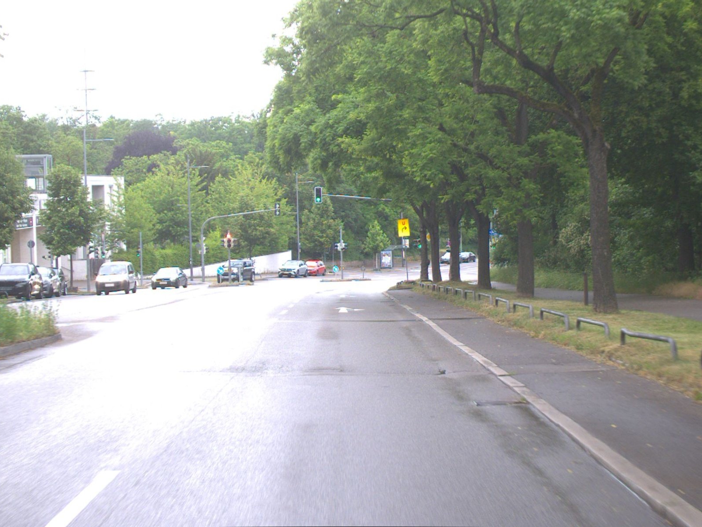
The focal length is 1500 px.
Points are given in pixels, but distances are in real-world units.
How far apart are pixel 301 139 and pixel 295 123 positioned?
10.6ft

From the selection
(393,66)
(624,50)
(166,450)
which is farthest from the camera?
(393,66)

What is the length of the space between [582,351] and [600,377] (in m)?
3.95

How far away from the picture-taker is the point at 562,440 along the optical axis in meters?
12.1

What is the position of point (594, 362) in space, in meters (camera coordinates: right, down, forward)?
(3.17, 1.28, 19.54)

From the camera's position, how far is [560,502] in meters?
9.20

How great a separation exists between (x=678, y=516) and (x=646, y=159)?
32217 millimetres

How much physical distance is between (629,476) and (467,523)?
181 centimetres

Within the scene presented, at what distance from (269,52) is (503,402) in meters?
24.5

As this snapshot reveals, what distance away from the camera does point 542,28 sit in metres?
24.1

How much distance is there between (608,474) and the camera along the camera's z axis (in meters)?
10.1

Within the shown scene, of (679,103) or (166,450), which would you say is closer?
(166,450)

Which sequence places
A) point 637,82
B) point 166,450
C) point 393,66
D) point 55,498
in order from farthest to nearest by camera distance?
point 393,66 > point 637,82 > point 166,450 > point 55,498

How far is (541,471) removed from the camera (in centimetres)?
1039

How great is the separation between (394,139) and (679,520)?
1135 inches

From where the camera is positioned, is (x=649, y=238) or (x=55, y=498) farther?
(x=649, y=238)

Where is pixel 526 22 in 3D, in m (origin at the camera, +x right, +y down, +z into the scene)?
(3.14, -4.28, 26.88)

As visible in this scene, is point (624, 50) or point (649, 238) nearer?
point (624, 50)

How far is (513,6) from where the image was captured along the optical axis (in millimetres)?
26384

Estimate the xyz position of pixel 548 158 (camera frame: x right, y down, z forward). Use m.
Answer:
(4.91, -2.59, 37.29)

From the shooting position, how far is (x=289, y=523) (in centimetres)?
837

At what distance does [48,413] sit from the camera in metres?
14.0

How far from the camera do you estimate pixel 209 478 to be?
1001 centimetres
